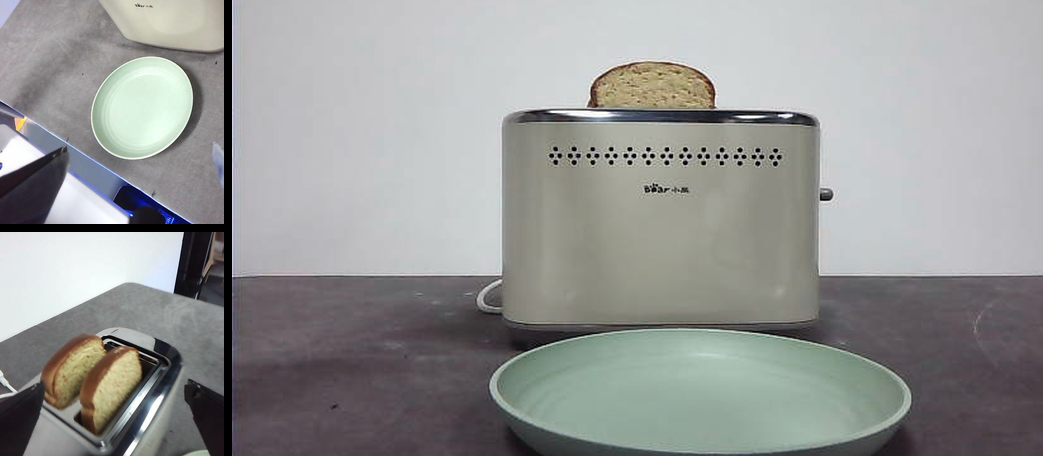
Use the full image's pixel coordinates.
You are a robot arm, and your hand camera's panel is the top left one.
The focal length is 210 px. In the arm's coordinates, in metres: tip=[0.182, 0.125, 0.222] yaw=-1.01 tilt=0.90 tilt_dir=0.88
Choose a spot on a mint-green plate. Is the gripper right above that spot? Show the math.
Mint-green plate: at (143, 106)
Where the gripper would land: (193, 190)
Offset right in the image ≈ -0.076 m
Offset up in the image ≈ 0.147 m
Image right, in the arm's axes = (cos(yaw), sin(yaw)) = (cos(-1.01), sin(-1.01)) = (0.532, -0.847)
Image up, in the arm's axes = (-sin(yaw), cos(yaw)) = (0.847, 0.532)
Move = offset right * image right + offset up * image up = -0.076 * (0.532, -0.847) + 0.147 * (0.847, 0.532) = (0.084, 0.143) m
Goal = tip + move = (0.182, 0.125) + (0.084, 0.143) = (0.266, 0.268) m
Distance to move = sqrt(0.084^2 + 0.143^2) = 0.166 m
Lined up (within 0.02 m)? 0.166 >= 0.02, so no
